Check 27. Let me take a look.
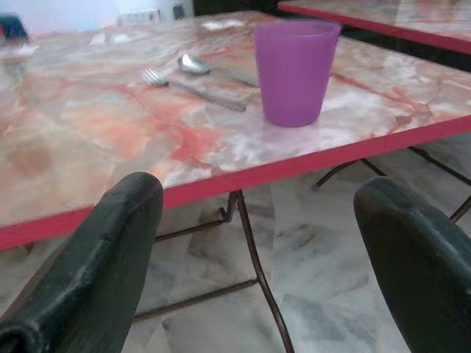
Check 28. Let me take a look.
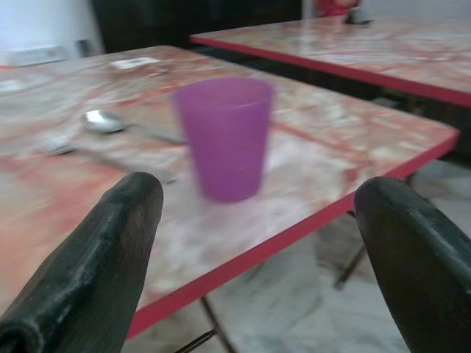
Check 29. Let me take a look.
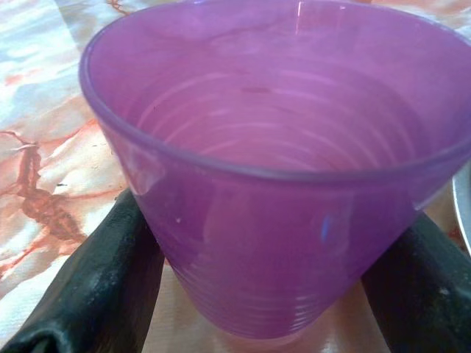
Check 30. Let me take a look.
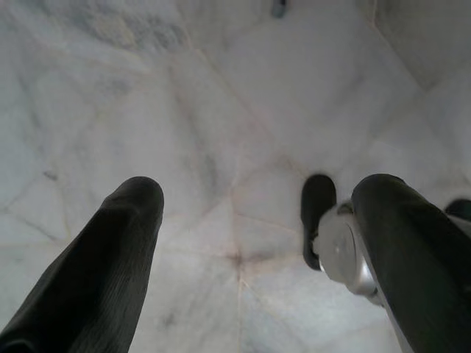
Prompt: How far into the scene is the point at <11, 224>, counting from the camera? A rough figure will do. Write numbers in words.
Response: sixty-six centimetres

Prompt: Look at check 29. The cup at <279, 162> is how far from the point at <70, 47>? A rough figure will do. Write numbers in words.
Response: twenty-seven centimetres

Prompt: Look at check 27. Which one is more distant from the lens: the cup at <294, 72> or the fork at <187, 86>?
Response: the fork

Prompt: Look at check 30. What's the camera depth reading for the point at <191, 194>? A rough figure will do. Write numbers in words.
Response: sixty-two centimetres

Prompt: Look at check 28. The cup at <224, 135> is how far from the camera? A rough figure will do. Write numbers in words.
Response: nineteen centimetres

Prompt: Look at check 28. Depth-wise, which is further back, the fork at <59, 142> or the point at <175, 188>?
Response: the fork at <59, 142>

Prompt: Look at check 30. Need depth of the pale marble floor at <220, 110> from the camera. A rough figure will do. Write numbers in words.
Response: sixty centimetres

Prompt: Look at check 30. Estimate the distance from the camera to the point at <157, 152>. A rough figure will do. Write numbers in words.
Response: sixty-two centimetres

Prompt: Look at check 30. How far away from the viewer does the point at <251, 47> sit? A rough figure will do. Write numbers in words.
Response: fifty-nine centimetres

